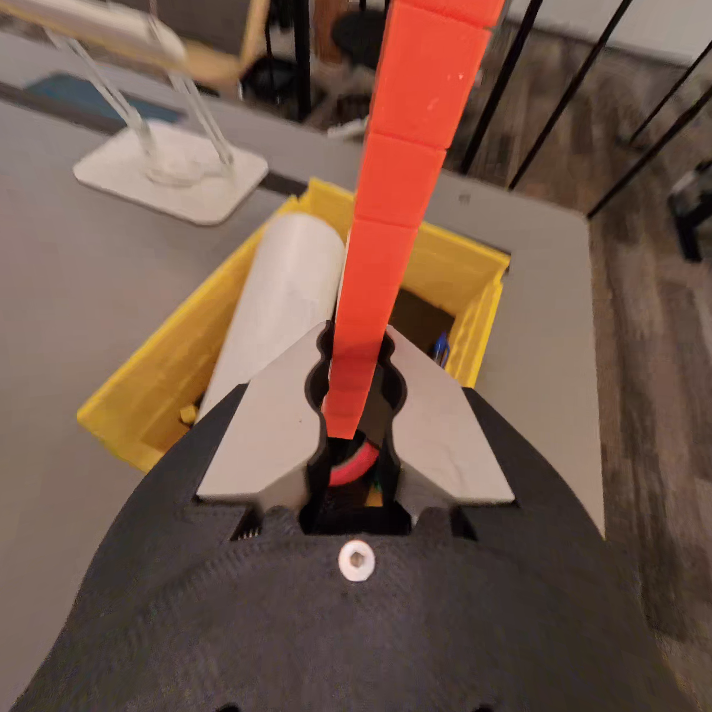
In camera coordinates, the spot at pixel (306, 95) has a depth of 1.7 meters.
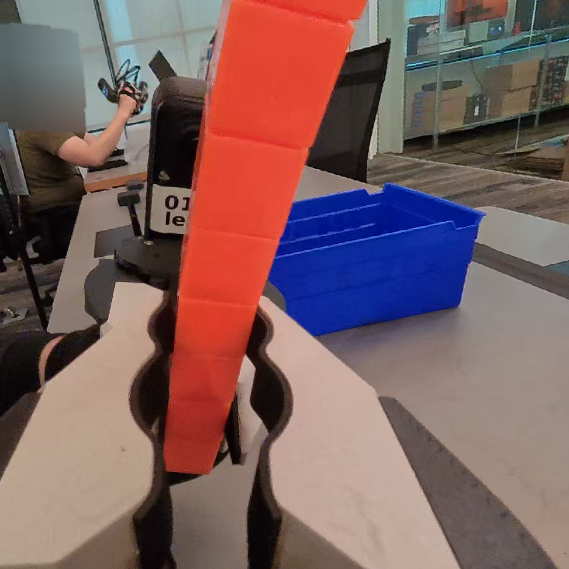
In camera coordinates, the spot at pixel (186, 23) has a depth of 4.9 meters.
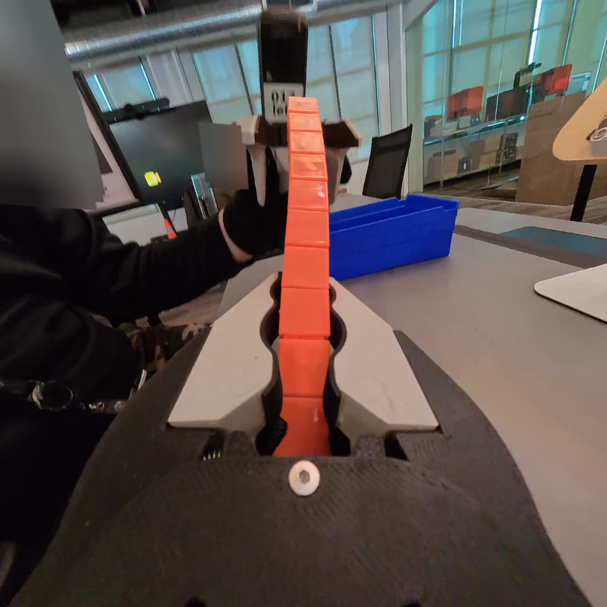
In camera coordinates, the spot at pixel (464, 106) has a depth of 4.3 meters.
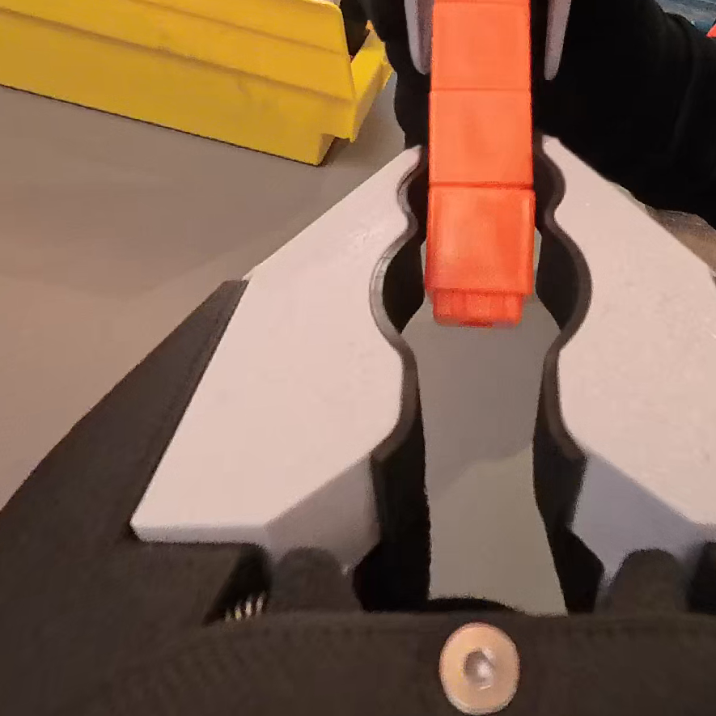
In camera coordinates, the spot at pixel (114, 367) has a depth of 0.3 meters.
